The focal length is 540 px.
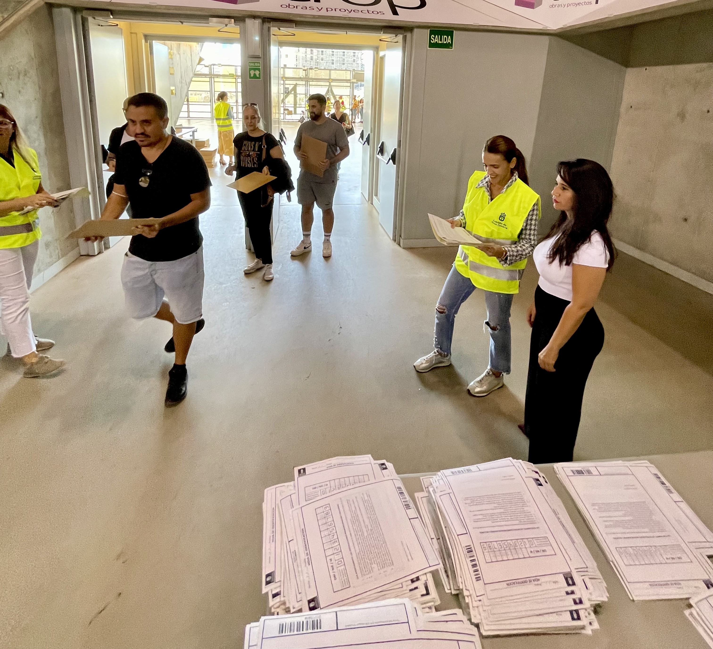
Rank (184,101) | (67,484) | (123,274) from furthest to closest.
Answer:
(184,101) > (123,274) > (67,484)

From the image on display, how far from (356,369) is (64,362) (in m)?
1.75

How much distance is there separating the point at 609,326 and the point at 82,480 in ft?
11.9

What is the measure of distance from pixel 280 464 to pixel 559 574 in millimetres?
1584

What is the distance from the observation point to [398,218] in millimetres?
5930

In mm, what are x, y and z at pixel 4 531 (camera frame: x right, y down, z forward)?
(-1319, 774, 2023)

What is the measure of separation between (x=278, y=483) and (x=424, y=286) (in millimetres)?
2779

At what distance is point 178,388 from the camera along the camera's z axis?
294 centimetres

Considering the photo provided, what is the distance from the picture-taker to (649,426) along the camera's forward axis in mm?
2873

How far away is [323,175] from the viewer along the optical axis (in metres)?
5.10

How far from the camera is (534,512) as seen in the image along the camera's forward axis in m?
1.25

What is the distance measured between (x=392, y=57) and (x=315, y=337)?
370cm

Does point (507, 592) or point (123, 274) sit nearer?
point (507, 592)

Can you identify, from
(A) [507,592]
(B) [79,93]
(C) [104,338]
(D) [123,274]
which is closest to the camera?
(A) [507,592]

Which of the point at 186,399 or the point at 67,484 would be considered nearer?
the point at 67,484

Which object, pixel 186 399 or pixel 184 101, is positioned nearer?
pixel 186 399

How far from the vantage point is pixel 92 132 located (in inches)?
198

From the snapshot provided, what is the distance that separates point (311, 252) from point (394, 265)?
36.2 inches

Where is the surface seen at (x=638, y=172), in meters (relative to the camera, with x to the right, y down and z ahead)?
(2.95, -1.59, 5.65)

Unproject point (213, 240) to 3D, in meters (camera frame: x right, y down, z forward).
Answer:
(-1.58, -0.92, 5.94)

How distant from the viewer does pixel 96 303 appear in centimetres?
412

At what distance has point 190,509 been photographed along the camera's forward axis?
7.16 ft

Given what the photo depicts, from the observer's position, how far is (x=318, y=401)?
3.00 m
